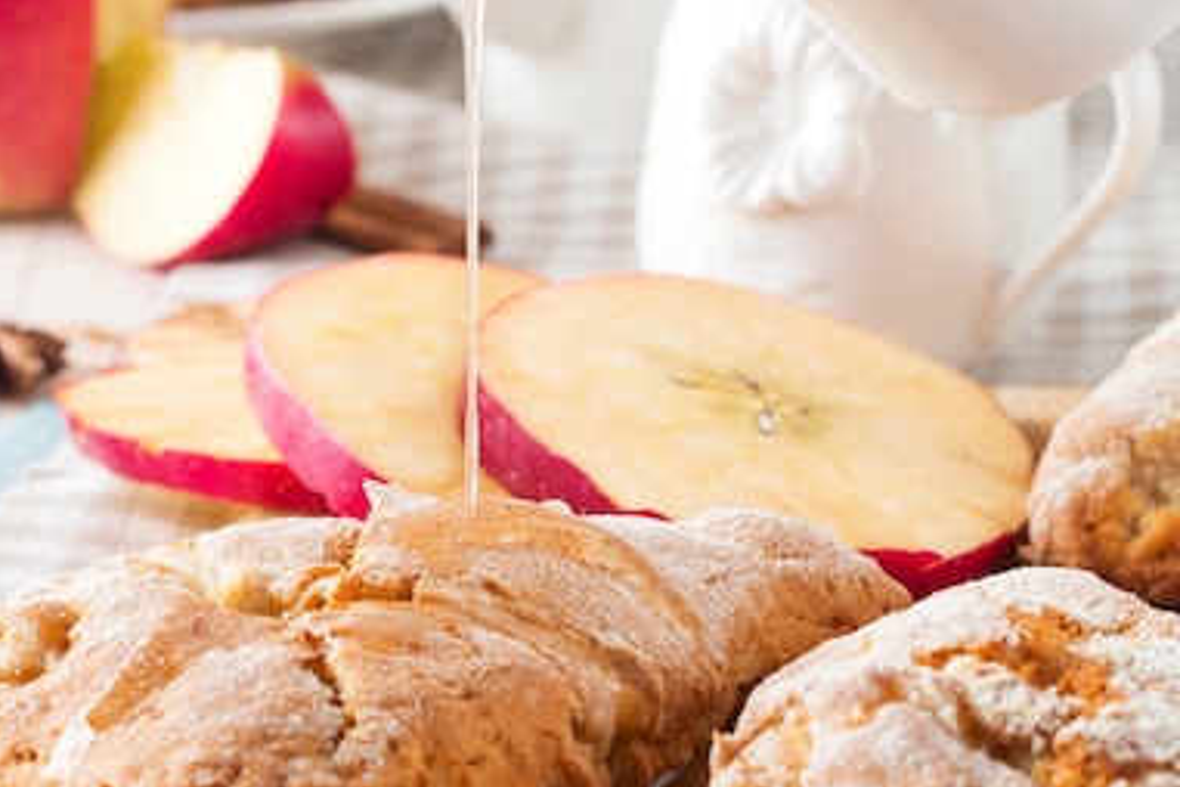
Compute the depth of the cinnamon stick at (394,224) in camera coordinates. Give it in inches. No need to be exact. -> 29 inches
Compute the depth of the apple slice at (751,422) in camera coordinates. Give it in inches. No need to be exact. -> 24 inches
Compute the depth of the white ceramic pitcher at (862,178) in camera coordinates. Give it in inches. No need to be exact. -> 26 inches
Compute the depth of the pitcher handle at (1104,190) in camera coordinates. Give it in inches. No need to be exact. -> 25 inches
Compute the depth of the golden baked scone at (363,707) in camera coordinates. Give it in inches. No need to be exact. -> 19 inches
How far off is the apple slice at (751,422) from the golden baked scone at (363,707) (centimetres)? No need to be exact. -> 13 centimetres
